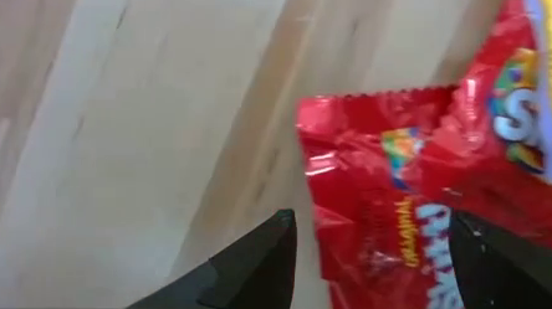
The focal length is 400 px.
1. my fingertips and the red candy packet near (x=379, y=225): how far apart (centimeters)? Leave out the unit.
0.4
